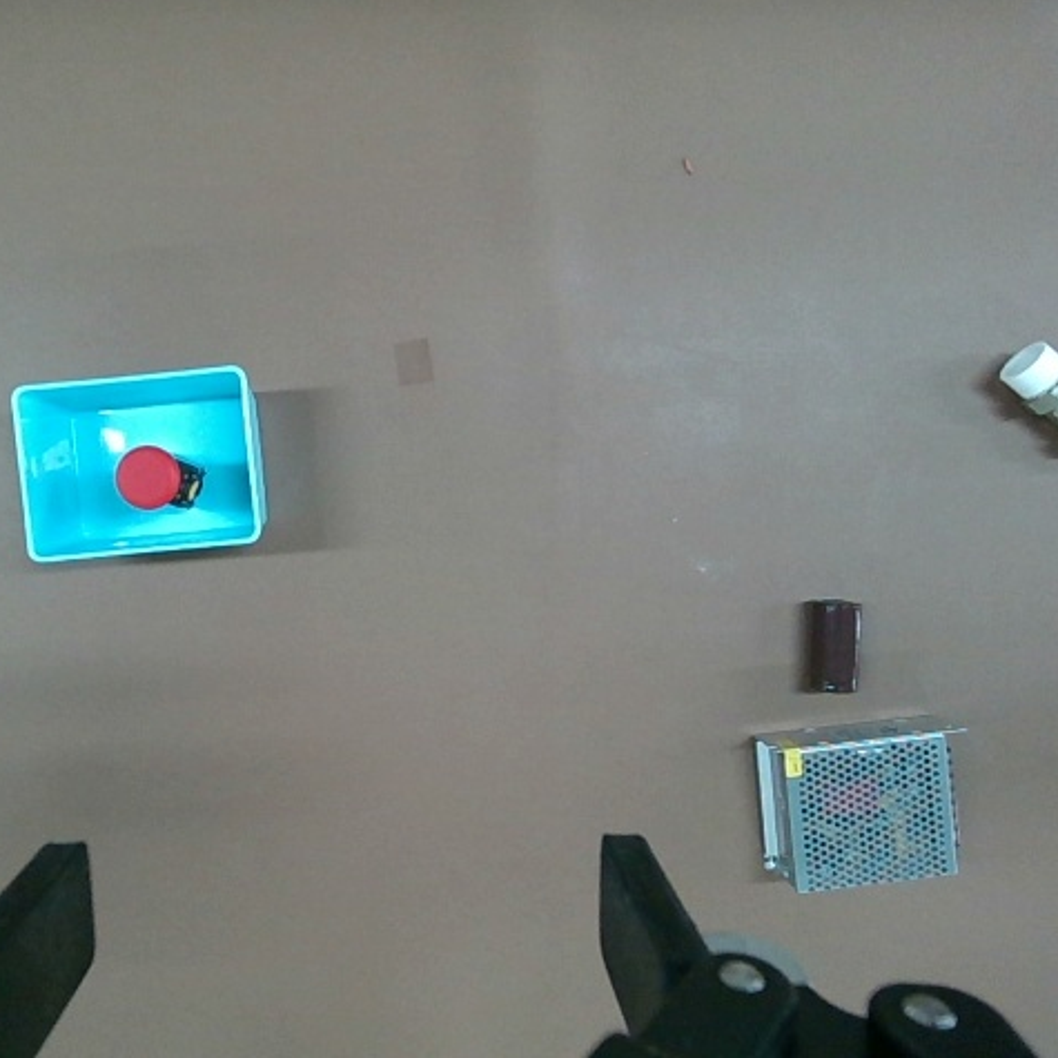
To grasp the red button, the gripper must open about 1.5 inches.
